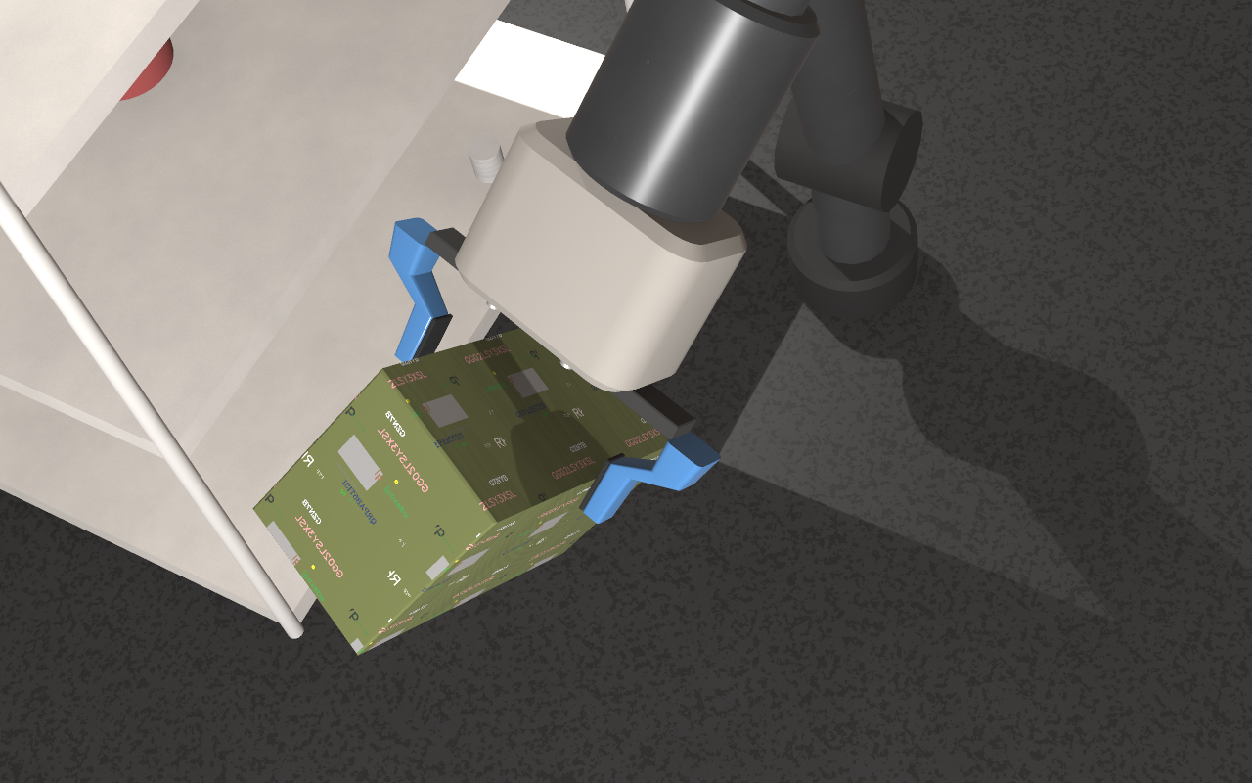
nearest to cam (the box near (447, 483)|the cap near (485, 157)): The box
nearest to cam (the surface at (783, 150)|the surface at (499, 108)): The surface at (783, 150)
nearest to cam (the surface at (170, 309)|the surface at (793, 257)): The surface at (170, 309)
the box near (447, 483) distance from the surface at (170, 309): 29.4cm
